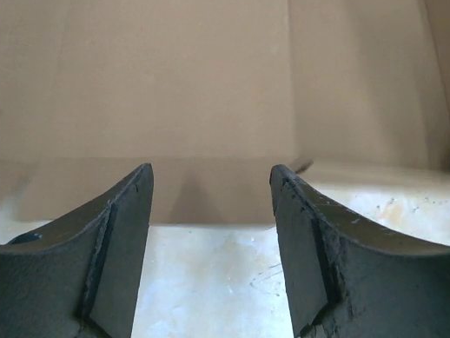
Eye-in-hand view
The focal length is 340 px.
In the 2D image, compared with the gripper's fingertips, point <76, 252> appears lower.
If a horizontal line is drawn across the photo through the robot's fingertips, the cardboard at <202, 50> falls above it.
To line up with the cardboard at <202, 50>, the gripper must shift left.
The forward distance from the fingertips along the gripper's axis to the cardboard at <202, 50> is 0.122 meters.
